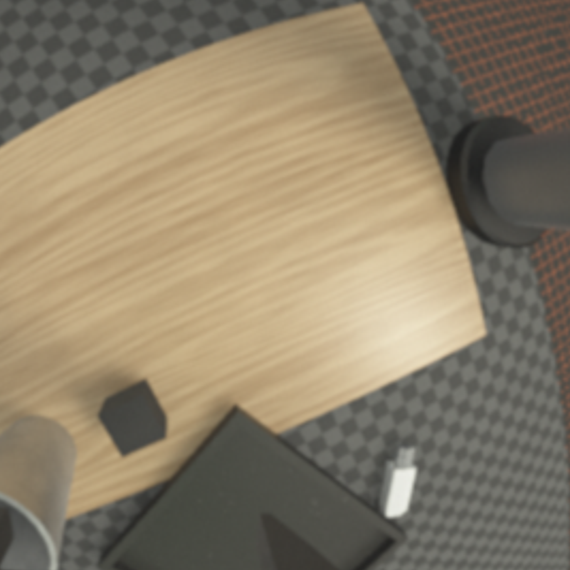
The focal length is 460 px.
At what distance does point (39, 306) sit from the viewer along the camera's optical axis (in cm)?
24.3

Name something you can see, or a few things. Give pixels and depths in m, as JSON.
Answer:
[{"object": "tray", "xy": [229, 504], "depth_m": 0.282}, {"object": "plug", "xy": [398, 481], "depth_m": 0.297}, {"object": "cup", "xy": [18, 479], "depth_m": 0.167}, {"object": "block", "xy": [133, 417], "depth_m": 0.234}]

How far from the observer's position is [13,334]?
24.0 centimetres

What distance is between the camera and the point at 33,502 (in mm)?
160

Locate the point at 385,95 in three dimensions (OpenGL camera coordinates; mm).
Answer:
(68, 123, -275)

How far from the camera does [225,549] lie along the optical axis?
286mm

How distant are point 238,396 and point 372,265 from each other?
0.387ft

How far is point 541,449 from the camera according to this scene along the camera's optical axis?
13.61 inches

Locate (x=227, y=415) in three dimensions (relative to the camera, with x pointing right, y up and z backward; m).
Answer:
(-0.035, -0.081, -0.273)

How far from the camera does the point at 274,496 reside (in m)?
0.29

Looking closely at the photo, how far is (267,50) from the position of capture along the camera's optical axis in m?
0.26

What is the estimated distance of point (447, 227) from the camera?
29.5 cm
